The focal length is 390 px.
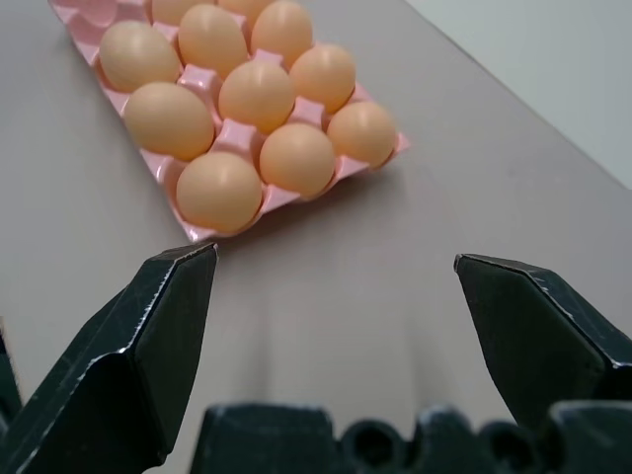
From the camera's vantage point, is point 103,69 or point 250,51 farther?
point 250,51

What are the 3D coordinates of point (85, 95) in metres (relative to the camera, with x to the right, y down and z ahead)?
(-0.147, -0.091, 0.251)

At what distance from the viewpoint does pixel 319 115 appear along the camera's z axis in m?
0.225

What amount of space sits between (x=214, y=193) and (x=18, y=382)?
11.2cm

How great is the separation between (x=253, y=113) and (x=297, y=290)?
98 millimetres

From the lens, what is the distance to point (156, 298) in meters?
0.064

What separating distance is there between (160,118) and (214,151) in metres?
0.030

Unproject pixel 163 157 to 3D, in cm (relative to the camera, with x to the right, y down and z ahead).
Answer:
(-7.3, -3.9, 19.2)

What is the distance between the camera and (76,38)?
9.36 inches

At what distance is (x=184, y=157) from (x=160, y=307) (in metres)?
0.150

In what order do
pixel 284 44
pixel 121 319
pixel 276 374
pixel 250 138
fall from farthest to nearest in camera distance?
pixel 284 44 > pixel 250 138 > pixel 276 374 > pixel 121 319

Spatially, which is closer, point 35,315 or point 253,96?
point 35,315

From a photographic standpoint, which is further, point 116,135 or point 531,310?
point 116,135

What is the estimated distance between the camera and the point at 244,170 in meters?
0.182

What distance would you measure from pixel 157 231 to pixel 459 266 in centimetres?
15.7

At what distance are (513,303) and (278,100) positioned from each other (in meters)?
0.171

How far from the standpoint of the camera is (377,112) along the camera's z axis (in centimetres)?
21.6

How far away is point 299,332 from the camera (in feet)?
0.600

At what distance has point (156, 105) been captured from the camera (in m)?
0.189

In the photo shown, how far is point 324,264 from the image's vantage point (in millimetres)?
204

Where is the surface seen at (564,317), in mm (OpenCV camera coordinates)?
(42, 14, 64)

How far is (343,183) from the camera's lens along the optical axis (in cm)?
23.9

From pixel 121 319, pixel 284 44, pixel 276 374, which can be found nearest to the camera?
pixel 121 319
